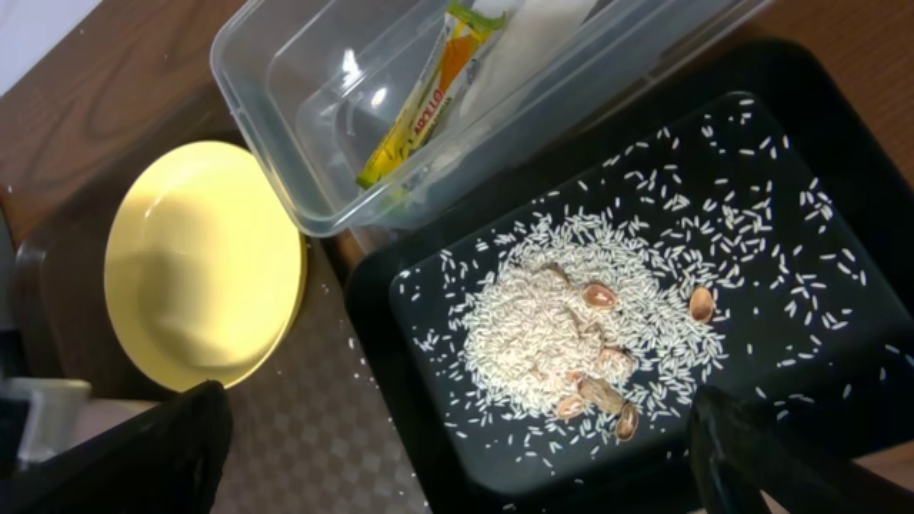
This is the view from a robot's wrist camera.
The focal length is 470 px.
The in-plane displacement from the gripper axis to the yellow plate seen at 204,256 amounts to 7.6 inches to the left and 3.1 inches down.
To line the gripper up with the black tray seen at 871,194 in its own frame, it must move 0.2 inches up.
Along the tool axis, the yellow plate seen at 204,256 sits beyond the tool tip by 9.9 inches.
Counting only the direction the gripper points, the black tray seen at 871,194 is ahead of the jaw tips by 5.7 inches.
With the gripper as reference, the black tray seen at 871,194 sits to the right.
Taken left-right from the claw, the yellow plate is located 7.6 inches to the left.
